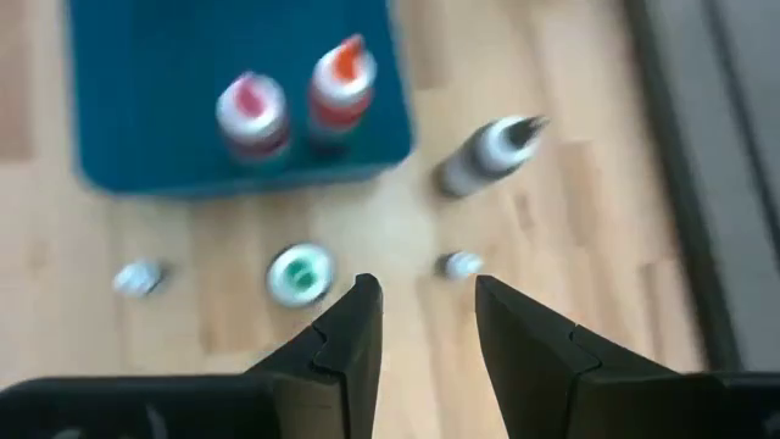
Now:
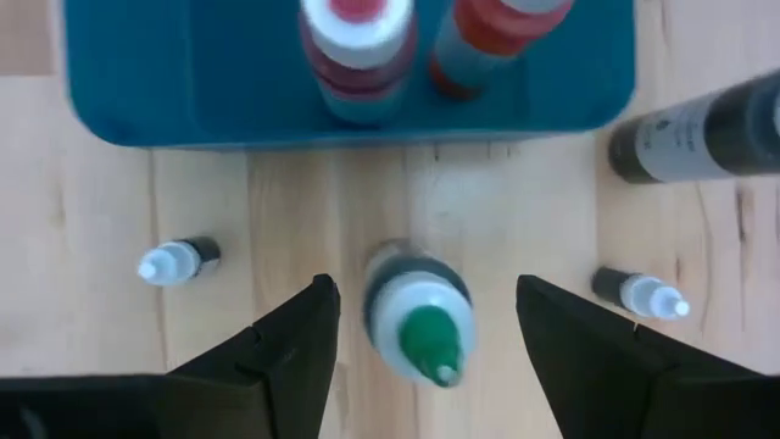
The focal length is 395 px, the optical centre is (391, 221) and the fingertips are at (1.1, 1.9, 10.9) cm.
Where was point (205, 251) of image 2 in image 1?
[159, 272]
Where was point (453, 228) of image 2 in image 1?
[337, 239]
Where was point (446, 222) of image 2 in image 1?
[331, 235]
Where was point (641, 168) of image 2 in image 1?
[451, 186]
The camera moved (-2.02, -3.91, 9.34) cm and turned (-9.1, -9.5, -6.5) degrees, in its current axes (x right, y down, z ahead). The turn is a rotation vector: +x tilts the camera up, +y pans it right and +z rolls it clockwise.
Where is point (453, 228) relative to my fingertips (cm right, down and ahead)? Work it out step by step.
In image 1: (337, 239)
Lens distortion: small
Without the rotation = (337, 239) rotated by (9.1, 9.5, 6.5) degrees = (405, 174)
Parallax in y = 174 - 228 = -54 px
Pixels from centre = 174 - 221 = -47 px
Depth = (focal length * move down - pixels from centre * move ahead) / parallax = (395 * (-3.91) - (-47) * 9.34) / (-54) = (-1544.45 - (-438.98)) / (-54) = -1105.47 / (-54) = 20.5 cm
Right of the camera = (x - centre x) * depth / focal length = (453 - 391) * 20.5 / 395 = 3.2 cm
Down from the camera = (y - centre y) * depth / focal length = (228 - 221) * 20.5 / 395 = 0.4 cm
Offset = (right, down, depth) - fingertips = (3.2, 0.4, 20.5) - (1.1, 1.9, 10.9) = (2.1, -1.5, 9.6) cm
Between the fingers? no
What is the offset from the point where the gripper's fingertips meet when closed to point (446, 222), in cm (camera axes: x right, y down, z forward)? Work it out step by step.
In image 1: (331, 235)
Lens distortion: small
Without the rotation = (331, 235) rotated by (9.1, 9.5, 6.5) degrees = (399, 169)
Parallax in y = 169 - 222 = -53 px
Pixels from centre = 169 - 221 = -52 px
Depth = (focal length * move down - pixels from centre * move ahead) / parallax = (395 * (-3.91) - (-52) * 9.34) / (-53) = (-1544.45 - (-485.68)) / (-53) = -1058.77 / (-53) = 20.0 cm
Right of the camera = (x - centre x) * depth / focal length = (446 - 391) * 20.0 / 395 = 2.8 cm
Down from the camera = (y - centre y) * depth / focal length = (222 - 221) * 20.0 / 395 = 0.1 cm
Offset = (right, down, depth) - fingertips = (2.8, 0.1, 20.0) - (1.1, 1.9, 10.9) = (1.7, -1.8, 9.1) cm
Between the fingers? no
